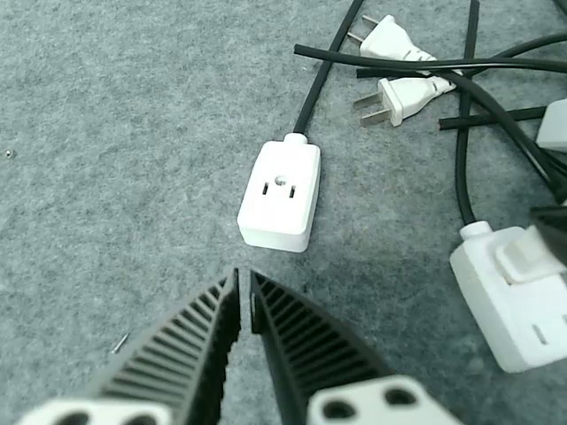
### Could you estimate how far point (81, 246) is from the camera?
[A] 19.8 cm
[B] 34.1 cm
[A]

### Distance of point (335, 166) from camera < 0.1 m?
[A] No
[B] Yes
[A]

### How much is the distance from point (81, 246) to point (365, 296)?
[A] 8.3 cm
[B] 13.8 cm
[B]

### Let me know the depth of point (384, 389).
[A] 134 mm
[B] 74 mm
[B]

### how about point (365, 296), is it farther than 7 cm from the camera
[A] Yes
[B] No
[A]

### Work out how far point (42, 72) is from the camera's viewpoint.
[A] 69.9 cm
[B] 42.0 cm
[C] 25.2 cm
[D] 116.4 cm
[C]

